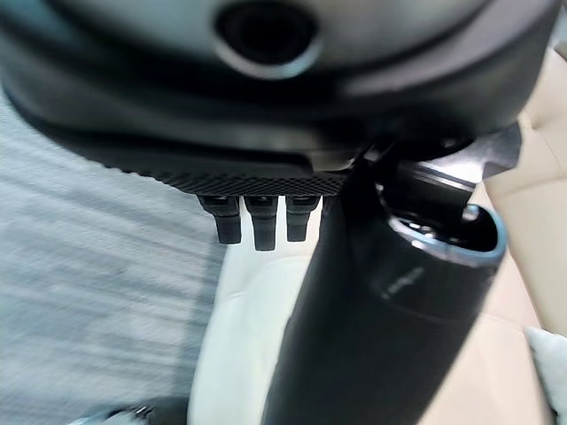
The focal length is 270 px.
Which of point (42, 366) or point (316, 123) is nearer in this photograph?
point (316, 123)

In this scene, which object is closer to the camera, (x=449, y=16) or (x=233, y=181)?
(x=449, y=16)

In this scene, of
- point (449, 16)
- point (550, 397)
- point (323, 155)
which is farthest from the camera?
point (550, 397)

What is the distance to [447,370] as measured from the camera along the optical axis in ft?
0.241

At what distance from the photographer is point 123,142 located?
6.1 cm

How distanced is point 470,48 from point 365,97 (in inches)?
0.74

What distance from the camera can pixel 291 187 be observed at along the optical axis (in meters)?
0.080

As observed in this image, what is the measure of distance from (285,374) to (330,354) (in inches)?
0.95

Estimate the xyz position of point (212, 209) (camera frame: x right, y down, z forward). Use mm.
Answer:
(-36, -6, 113)

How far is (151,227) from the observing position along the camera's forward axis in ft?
2.127

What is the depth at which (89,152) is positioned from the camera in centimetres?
6.3

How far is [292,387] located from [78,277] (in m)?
0.650

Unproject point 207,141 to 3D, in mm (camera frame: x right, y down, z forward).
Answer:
(-20, -19, 61)

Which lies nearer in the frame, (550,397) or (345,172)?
(345,172)

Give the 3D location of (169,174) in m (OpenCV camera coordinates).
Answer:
(-0.034, -0.013, 0.072)

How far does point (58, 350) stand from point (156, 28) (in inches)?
26.62

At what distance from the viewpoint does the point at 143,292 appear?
59.4 cm

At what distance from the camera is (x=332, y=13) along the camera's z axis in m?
0.043

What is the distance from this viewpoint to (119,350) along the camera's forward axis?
538mm

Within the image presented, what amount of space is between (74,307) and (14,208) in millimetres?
244

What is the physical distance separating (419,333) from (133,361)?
64.6cm

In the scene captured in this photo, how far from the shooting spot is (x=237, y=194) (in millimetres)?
85

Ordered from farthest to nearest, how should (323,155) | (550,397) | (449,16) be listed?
1. (550,397)
2. (323,155)
3. (449,16)
